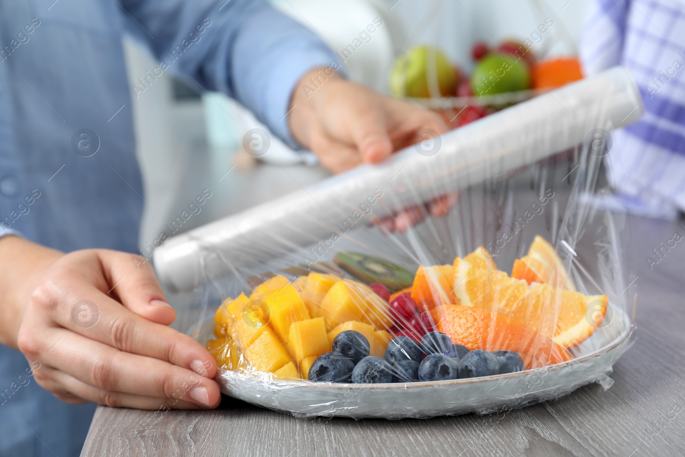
Is the separation between the orange slice @ (x=531, y=299) and the camera under 580mm? Answer yes or no.
Answer: Yes
Compute the depth of the orange fruit piece @ (x=497, y=335) in camera coordinates.
Answer: 355mm
Using depth, how far is the orange slice @ (x=531, y=299) from the orange fruit piece @ (x=497, y=335)?
Answer: 36mm
Which is nearer in depth, the spot at (x=398, y=172) or the spot at (x=321, y=307)?
Answer: The spot at (x=321, y=307)
Depth reading at the spot at (x=332, y=195)?
Answer: 537mm
From the spot at (x=321, y=307), how far is the spot at (x=332, y=195)?
Answer: 167mm
From this vantage point, how far off is the spot at (x=368, y=303)?
Answer: 379mm
